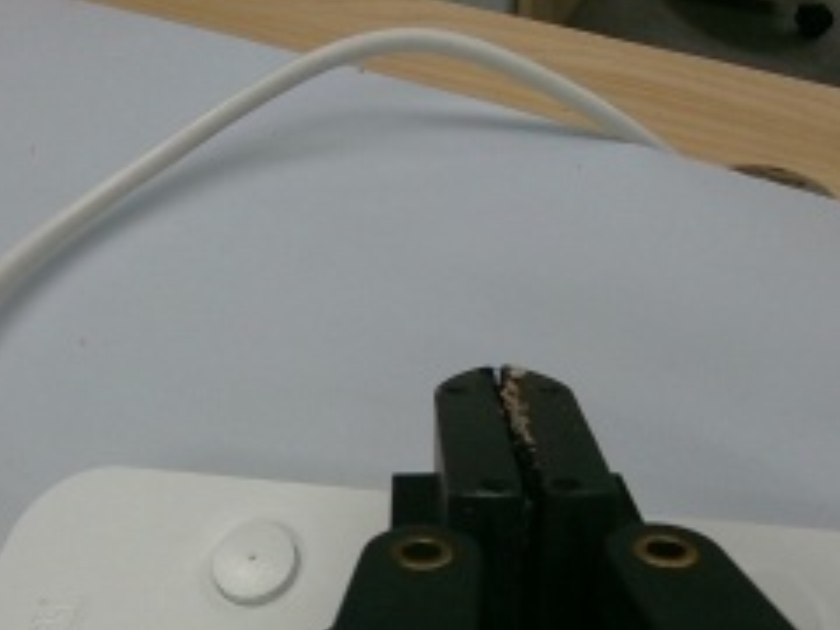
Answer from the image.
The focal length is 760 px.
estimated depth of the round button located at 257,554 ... 5 inches
